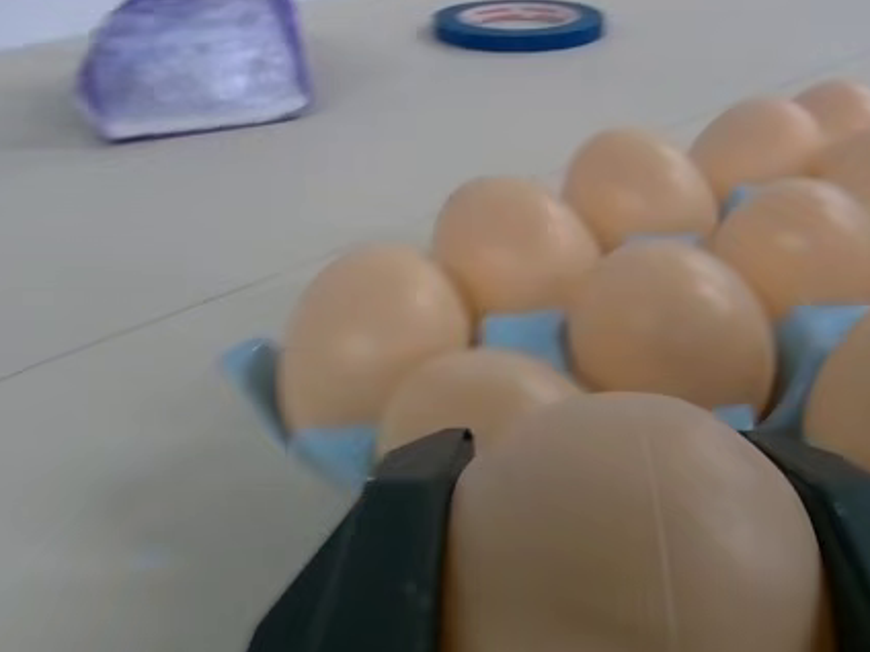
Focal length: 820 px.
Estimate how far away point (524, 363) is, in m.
0.152
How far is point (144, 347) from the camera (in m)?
0.233
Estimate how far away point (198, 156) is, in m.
0.377
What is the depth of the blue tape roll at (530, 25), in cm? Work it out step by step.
Actual size ≈ 11.0 cm
Edges: (431, 25), (602, 25)
Size in pixels = 602 − 431 = 171 px
Depth = focal length × actual size ÷ size in pixels = 820 × 11.0 ÷ 171 = 52.7 cm
